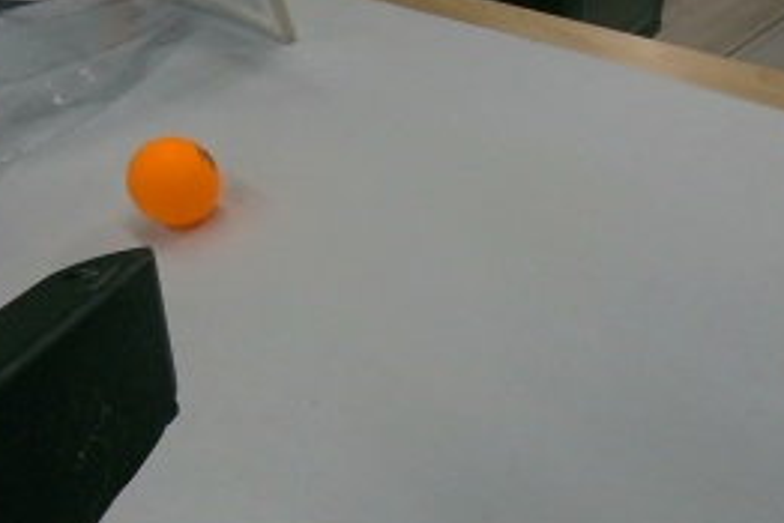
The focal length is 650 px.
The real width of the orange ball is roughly 0.039 m.
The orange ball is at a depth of 0.284 m.
